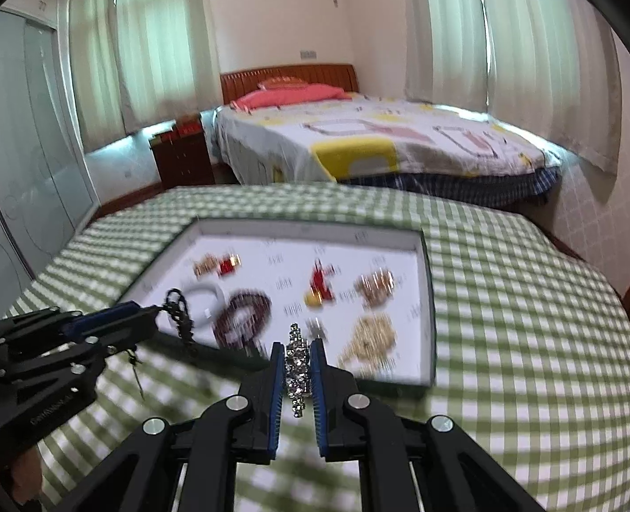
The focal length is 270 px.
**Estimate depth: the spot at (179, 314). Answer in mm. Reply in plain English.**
Roughly 175 mm.

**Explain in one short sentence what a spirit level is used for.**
A spirit level is used to check whether a surface is perfectly horizontal or vertical.

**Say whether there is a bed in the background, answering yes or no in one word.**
Yes

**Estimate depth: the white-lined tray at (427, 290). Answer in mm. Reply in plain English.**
About 251 mm from the camera.

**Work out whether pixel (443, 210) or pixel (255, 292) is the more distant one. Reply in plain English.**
The farther one is pixel (443, 210).

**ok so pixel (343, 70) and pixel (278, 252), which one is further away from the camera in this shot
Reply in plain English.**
Looks like pixel (343, 70).

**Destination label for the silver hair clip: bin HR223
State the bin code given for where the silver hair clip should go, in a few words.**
Bin HR223

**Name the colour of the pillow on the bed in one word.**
Red

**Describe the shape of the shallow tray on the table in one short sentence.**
The tray is rectangular.

